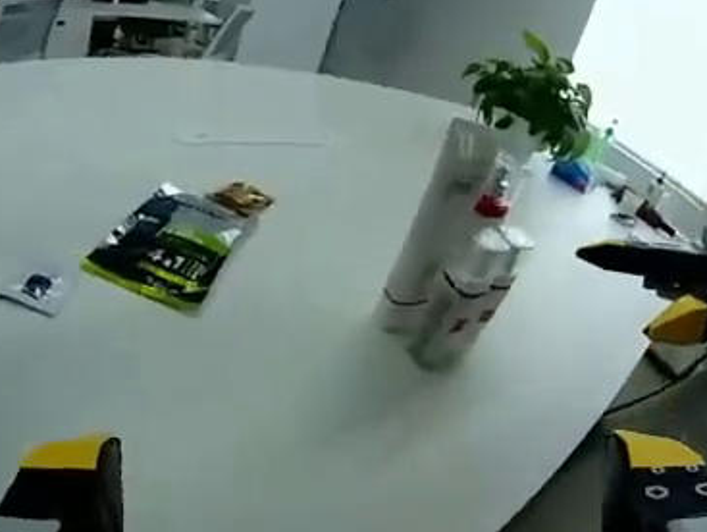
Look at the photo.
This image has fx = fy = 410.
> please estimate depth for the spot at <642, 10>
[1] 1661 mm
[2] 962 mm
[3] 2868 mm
1
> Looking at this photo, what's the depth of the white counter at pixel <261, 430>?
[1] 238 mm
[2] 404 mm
1
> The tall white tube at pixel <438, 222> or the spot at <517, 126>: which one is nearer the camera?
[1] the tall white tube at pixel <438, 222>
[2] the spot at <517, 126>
1
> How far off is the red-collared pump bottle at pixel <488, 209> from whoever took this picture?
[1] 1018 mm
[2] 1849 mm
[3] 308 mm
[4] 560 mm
3
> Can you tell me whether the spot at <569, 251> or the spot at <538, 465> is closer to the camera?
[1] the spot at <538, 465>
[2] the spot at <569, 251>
1
